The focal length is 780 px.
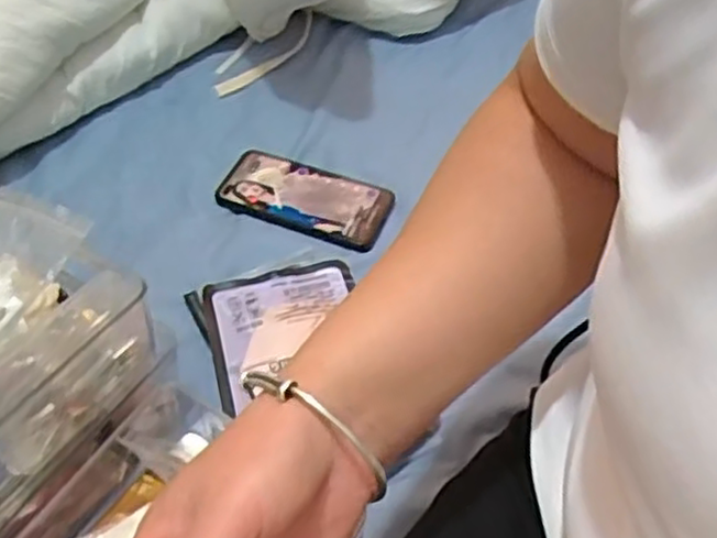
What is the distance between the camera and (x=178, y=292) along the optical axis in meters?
0.614

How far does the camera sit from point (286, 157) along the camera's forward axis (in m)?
0.741

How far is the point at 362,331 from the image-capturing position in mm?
324

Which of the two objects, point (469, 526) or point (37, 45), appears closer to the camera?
point (469, 526)

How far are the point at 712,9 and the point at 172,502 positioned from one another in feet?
0.779

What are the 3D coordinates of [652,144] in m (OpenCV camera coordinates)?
(0.078, -0.033, 0.210)

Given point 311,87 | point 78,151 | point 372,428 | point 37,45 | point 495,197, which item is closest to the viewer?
point 372,428

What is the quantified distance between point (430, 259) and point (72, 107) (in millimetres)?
515

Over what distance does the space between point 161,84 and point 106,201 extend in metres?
0.178

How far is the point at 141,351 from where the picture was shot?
48.4 cm

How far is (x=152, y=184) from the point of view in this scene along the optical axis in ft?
2.301

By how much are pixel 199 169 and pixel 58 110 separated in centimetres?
14.8

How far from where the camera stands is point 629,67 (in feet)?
0.710

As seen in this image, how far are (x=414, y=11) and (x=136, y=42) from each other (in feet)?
1.026

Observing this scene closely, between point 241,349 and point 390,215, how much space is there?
0.204 meters

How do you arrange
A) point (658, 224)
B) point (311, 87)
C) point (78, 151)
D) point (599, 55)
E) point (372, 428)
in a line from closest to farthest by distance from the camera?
point (658, 224), point (599, 55), point (372, 428), point (78, 151), point (311, 87)

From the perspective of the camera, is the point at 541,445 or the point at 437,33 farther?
the point at 437,33

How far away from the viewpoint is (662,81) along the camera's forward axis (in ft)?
0.664

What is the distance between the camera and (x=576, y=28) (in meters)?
0.296

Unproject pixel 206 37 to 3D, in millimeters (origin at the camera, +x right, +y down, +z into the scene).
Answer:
(-171, -259, 843)

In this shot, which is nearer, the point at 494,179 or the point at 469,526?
the point at 494,179

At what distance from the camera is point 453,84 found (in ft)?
2.738

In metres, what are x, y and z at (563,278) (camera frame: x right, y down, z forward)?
(0.089, 0.004, 0.347)
